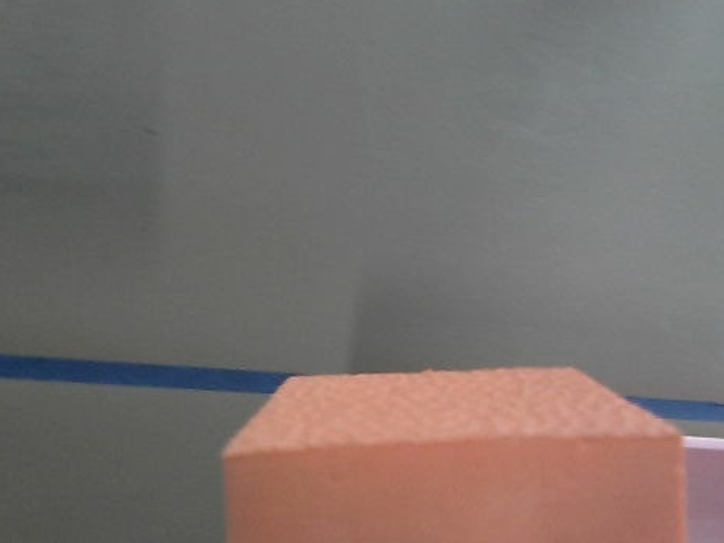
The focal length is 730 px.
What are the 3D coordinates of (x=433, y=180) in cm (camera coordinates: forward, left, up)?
(36.0, -3.6, 4.5)

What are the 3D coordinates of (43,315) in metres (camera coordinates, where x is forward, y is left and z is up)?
(0.317, 0.135, -0.019)

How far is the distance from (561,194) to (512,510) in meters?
0.262

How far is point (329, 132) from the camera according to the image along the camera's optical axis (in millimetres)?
352

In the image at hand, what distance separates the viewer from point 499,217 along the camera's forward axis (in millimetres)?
366

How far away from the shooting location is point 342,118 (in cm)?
35.4

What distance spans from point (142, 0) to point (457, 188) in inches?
6.83

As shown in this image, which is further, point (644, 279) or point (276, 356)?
point (644, 279)

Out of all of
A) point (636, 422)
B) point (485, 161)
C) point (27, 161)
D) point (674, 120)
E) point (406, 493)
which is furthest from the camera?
point (674, 120)

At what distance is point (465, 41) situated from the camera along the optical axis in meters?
0.372

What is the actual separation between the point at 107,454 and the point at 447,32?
256 mm

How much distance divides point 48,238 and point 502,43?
0.241 m

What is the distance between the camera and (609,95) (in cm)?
38.7

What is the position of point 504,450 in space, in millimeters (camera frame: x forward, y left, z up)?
(141, -27, -34)

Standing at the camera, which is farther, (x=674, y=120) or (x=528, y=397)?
(x=674, y=120)

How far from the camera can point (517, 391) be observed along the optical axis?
0.216 m

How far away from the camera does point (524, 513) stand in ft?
0.453

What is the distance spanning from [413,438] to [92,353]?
0.714 ft

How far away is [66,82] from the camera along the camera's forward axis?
0.329m

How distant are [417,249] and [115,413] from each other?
0.505ft

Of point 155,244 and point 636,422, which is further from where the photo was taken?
point 155,244

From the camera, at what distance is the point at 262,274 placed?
33.8 centimetres

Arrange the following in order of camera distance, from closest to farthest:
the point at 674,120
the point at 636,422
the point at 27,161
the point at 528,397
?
the point at 636,422 < the point at 528,397 < the point at 27,161 < the point at 674,120
